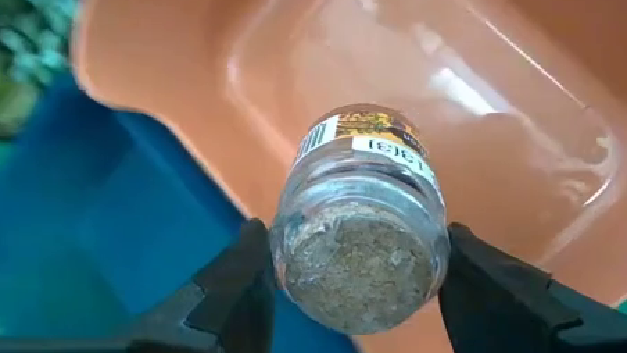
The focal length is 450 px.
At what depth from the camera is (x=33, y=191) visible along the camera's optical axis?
233 millimetres

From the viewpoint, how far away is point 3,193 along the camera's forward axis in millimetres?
221

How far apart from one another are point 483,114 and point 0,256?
253mm

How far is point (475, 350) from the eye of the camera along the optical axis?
0.083m

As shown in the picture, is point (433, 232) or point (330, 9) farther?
point (330, 9)

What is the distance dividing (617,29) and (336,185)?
118mm

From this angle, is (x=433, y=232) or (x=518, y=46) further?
(x=518, y=46)

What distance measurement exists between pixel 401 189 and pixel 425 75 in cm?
12.9

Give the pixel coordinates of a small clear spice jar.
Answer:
(359, 235)

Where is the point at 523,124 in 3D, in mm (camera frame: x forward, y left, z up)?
(184, -87, 21)

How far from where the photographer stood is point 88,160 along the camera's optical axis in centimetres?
24.2

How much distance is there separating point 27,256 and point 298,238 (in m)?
0.234

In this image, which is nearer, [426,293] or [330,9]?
[426,293]

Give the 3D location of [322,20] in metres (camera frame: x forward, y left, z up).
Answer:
(0.214, -0.004, 0.075)

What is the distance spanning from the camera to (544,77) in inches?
7.08

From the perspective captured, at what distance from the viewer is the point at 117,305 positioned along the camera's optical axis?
26.4cm

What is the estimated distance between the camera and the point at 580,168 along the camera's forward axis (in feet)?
0.575

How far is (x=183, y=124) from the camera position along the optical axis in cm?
19.0
